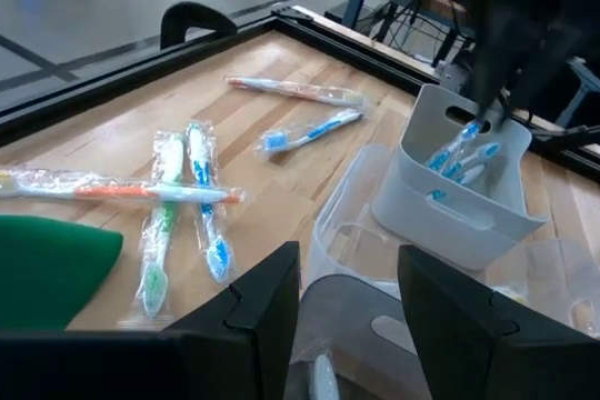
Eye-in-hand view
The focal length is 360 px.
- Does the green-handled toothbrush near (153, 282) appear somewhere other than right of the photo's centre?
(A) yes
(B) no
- A
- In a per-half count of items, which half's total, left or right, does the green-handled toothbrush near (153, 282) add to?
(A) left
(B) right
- A
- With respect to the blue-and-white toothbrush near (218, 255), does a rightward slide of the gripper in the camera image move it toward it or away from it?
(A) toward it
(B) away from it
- B
